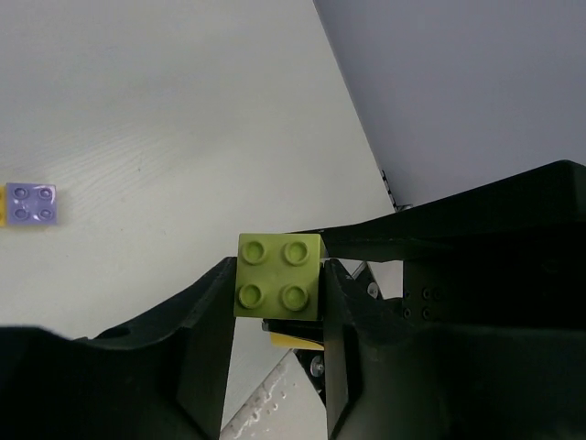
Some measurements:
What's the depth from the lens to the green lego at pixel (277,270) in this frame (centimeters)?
Approximately 13.3 centimeters.
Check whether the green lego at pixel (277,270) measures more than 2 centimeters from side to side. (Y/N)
Y
